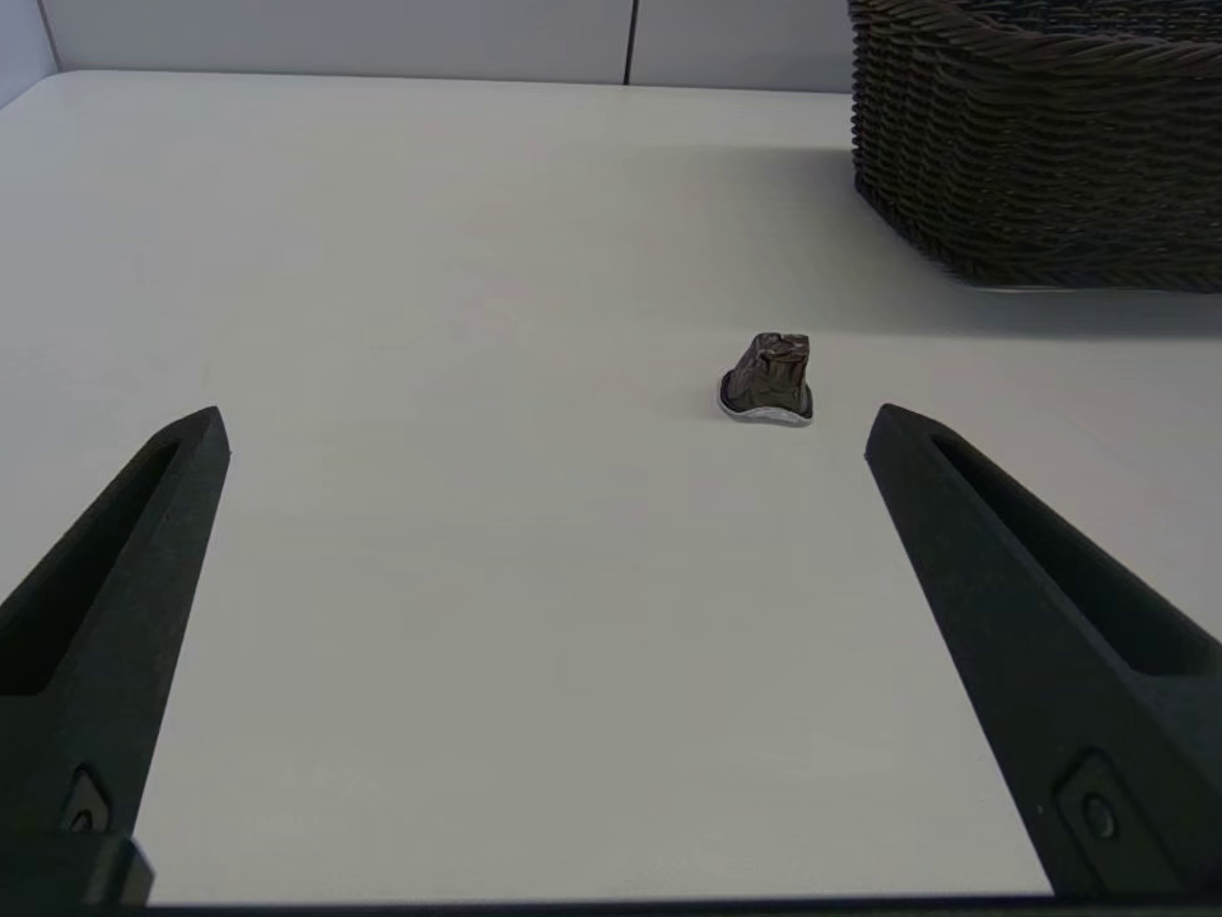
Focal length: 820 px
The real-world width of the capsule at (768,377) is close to 3.0 cm.
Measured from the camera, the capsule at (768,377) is 29.4 cm away.
